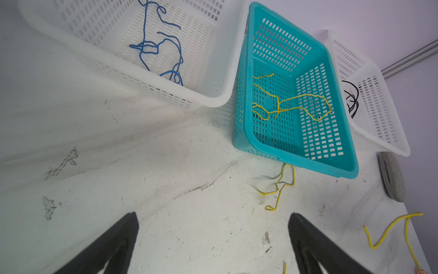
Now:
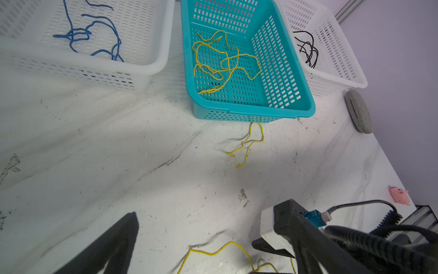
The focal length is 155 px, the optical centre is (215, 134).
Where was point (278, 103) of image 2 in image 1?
[315, 151]
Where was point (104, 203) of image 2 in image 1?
[140, 215]
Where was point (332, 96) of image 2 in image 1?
[366, 153]
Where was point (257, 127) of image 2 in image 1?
[289, 170]
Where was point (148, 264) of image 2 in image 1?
out of view
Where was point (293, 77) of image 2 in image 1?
[337, 131]
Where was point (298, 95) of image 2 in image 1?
[340, 150]
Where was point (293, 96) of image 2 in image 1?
[335, 150]
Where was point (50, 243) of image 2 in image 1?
[87, 244]
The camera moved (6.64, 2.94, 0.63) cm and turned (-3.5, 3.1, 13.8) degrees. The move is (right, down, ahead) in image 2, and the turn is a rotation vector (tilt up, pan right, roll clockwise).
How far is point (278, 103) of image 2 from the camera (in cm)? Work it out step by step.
In image 1: (315, 151)
Lens distortion: small
Without the rotation = (315, 151) rotated by (3.5, -3.1, -13.8) degrees = (304, 119)
Disparity in x = 304 − 278 = 26 px
Pixels from centre = 304 − 215 = 89 px
Depth = (focal length × move right − pixels from centre × move ahead) / disparity = (155 × 6.64 − 89 × 0.63) / 26 = (1029.2 − 56.07) / 26 = 973.13 / 26 = 37.4 cm
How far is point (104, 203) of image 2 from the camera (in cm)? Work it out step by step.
In image 1: (140, 215)
Lens distortion: small, but non-square pixels can throw off triangulation
Depth by eye ≈ 22.6 cm
